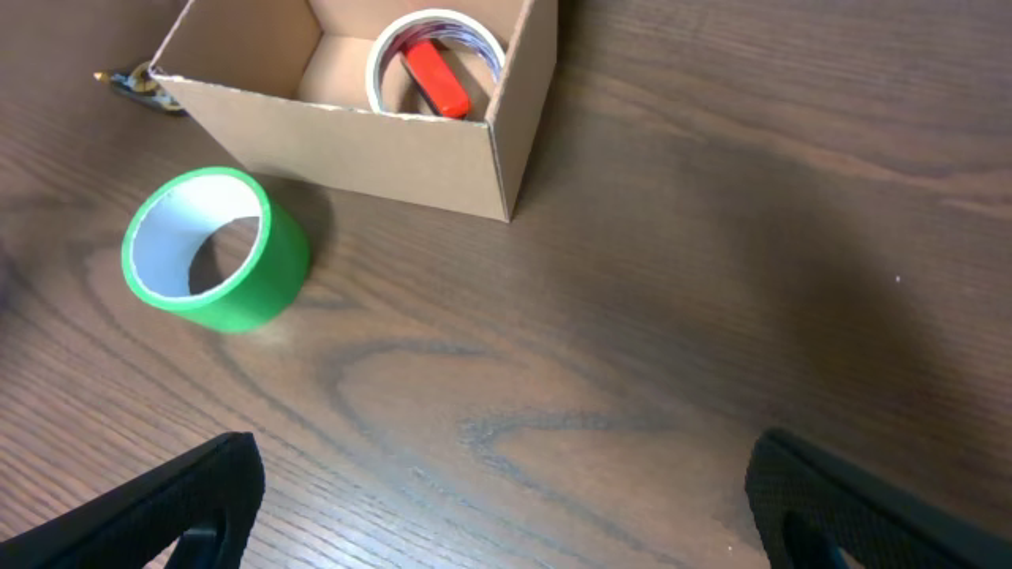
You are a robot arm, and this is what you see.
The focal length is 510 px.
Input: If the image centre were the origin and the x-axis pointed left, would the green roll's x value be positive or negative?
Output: Positive
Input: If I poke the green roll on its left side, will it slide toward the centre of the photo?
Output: Yes
